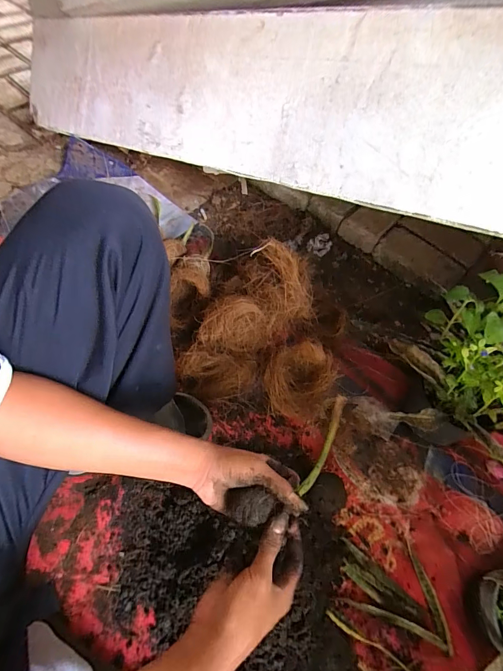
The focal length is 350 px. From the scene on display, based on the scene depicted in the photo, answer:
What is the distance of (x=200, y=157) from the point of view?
0.701 m

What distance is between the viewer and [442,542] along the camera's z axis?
59.3 centimetres

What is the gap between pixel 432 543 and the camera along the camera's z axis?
23.24 inches

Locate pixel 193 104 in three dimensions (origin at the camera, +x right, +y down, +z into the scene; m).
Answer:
(-0.113, -0.450, 0.675)

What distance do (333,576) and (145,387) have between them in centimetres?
40.7

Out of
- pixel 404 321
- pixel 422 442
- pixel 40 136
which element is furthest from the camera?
pixel 40 136

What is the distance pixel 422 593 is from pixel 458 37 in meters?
0.801

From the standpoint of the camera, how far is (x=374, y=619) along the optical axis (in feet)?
1.766

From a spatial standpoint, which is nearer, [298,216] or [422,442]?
[422,442]

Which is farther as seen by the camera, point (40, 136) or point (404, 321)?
point (40, 136)

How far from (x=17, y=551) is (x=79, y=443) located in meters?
0.146

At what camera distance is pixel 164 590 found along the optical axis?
0.512 metres

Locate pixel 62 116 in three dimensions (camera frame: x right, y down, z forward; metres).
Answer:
(-0.475, -0.552, 0.868)

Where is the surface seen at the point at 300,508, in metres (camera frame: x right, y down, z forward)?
(0.050, 0.174, 0.359)

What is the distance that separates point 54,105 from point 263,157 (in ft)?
2.074

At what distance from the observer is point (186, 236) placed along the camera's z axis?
828 millimetres

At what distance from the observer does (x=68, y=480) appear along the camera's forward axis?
583 mm

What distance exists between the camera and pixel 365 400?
2.292 ft

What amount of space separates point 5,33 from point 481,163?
1757 mm

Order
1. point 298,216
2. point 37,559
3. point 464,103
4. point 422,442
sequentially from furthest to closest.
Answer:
point 298,216
point 422,442
point 37,559
point 464,103

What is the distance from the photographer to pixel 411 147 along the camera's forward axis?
1.677ft

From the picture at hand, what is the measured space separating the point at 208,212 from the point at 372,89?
0.525 metres

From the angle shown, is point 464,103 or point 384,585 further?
point 384,585
